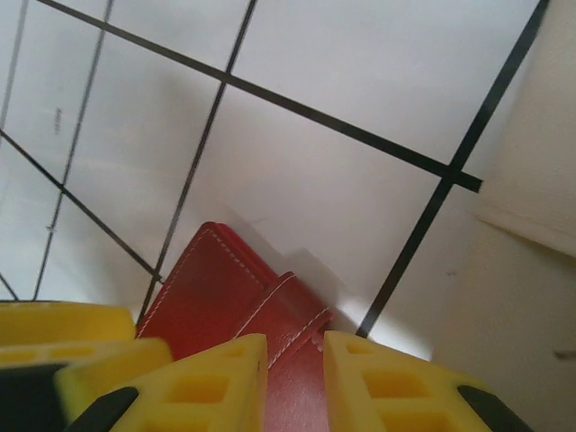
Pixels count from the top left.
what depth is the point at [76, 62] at 21.1 centimetres.
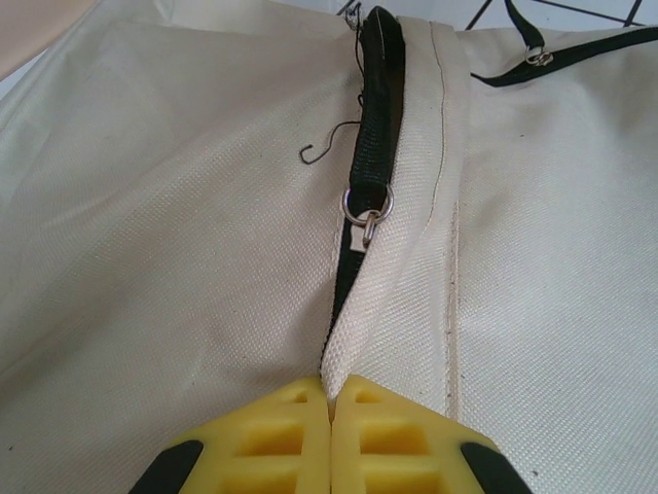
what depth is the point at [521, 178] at 16.2 centimetres.
